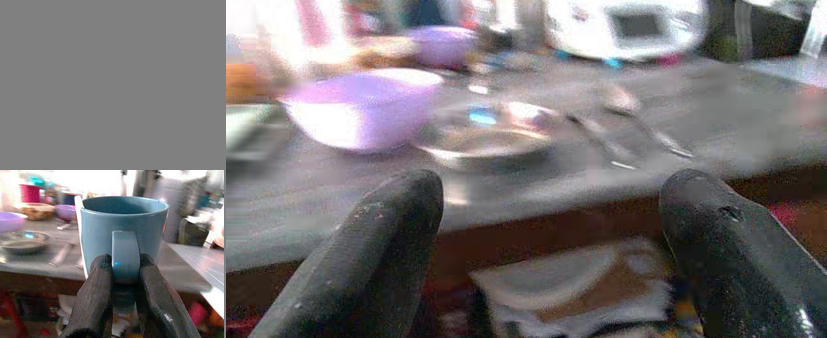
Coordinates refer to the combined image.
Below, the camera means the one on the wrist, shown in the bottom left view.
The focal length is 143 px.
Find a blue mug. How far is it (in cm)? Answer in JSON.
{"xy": [122, 236], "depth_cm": 8.6}
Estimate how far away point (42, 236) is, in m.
0.428
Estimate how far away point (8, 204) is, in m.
0.550
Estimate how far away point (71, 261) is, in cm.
34.2
